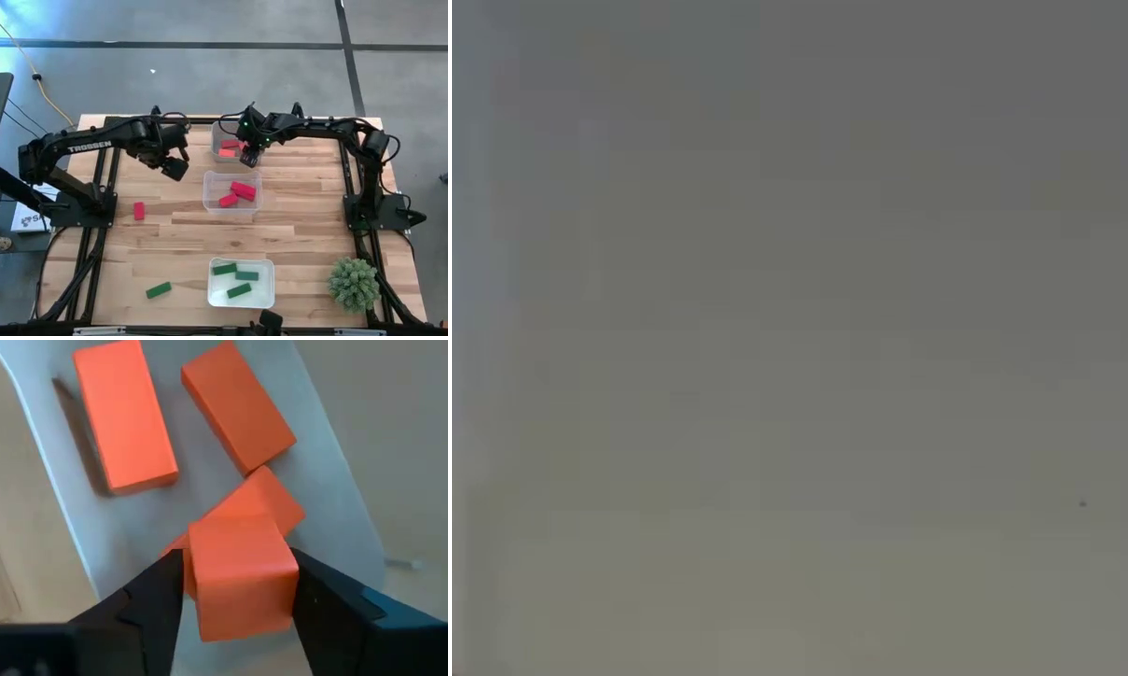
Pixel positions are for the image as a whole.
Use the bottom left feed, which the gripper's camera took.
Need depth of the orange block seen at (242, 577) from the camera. 8.7cm
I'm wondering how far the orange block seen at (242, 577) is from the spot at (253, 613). 1.4cm
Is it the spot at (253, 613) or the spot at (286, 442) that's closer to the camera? the spot at (253, 613)
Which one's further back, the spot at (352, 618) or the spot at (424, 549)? the spot at (424, 549)
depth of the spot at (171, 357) 16.0cm
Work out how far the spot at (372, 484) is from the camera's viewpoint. 15.8cm
